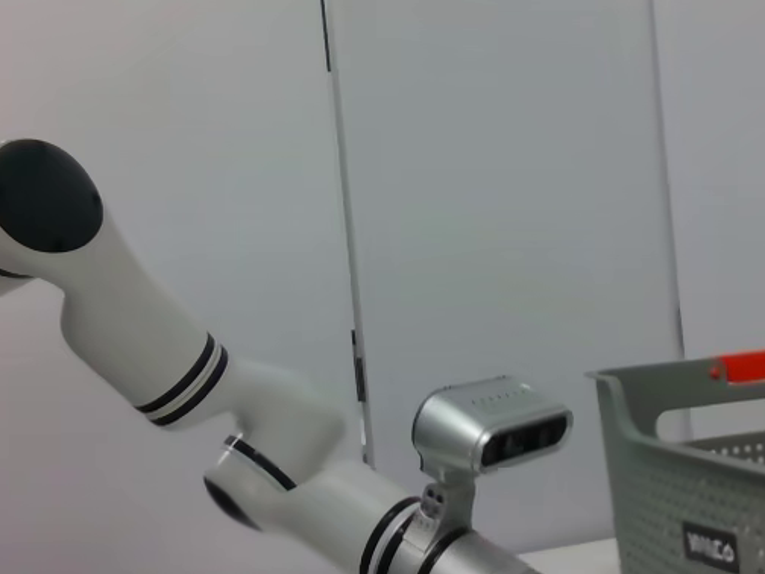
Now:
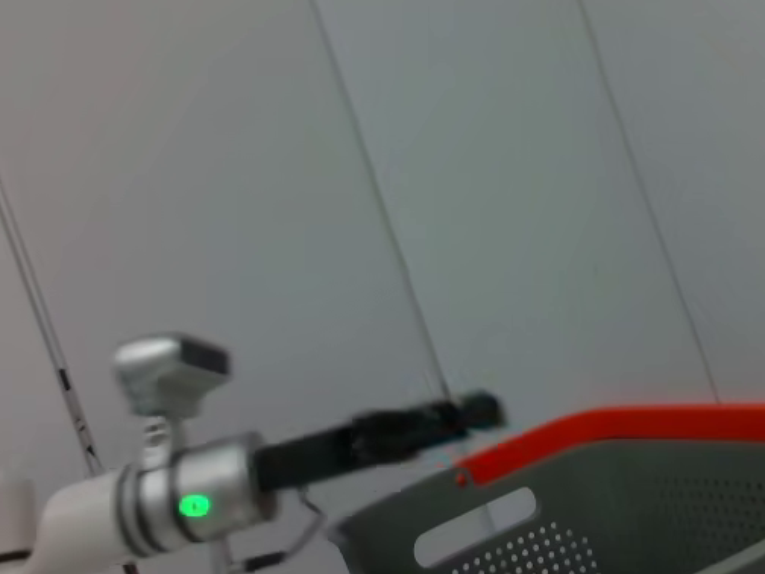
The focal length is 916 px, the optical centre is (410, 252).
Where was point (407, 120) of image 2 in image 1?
[716, 37]
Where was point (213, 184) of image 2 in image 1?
[510, 64]
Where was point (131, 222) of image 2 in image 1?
[432, 81]
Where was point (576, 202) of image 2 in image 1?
out of view
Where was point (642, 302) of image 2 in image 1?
out of view
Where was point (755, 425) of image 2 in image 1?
out of view
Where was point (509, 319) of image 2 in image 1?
out of view
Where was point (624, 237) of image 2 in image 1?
out of view
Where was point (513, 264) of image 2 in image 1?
out of view
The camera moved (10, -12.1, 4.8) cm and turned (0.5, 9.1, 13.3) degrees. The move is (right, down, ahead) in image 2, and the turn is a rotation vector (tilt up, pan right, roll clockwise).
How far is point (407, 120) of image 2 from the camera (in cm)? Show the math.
Same point in image 1: (716, 37)
Lens distortion: small
With the camera's turn undone = (716, 37) rotated by (-0.5, -9.1, -13.3) degrees = (508, 7)
Shift in y = 7 - 120 = -113 px
Pixels from centre = 7 - 252 = -245 px
Depth = (focal length × move down - pixels from centre × move ahead) / shift = (916 × (-12.1) - (-245) × 4.8) / (-113) = (-11083.6 - (-1176)) / (-113) = -9907.6 / (-113) = 87.7 cm
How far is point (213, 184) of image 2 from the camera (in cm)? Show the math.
Same point in image 1: (510, 64)
Lens distortion: small
With the camera's turn undone = (510, 64) rotated by (-0.5, -9.1, -13.3) degrees = (320, 71)
Shift in y = 71 - 184 = -113 px
Pixels from centre = 71 - 252 = -181 px
Depth = (focal length × move down - pixels from centre × move ahead) / shift = (916 × (-12.1) - (-181) × 4.8) / (-113) = (-11083.6 - (-868.8)) / (-113) = -10214.8 / (-113) = 90.4 cm
